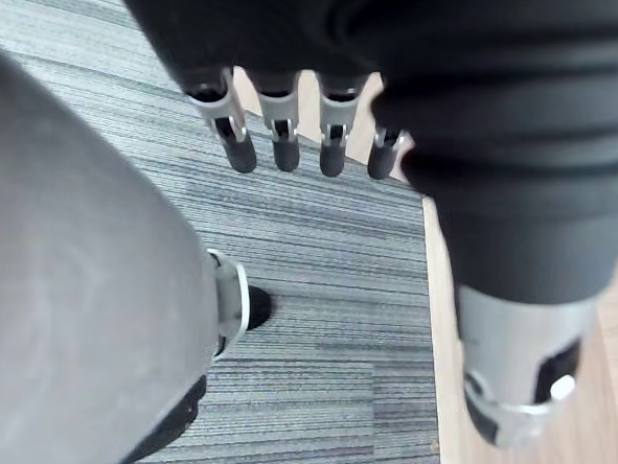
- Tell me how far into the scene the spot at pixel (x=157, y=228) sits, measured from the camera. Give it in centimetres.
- Close to 8.2 centimetres.
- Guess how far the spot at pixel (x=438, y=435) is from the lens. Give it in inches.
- 19.5 inches from the camera.
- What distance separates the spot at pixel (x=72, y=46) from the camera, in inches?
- 20.0 inches.
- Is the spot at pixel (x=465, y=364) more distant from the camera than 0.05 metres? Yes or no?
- yes
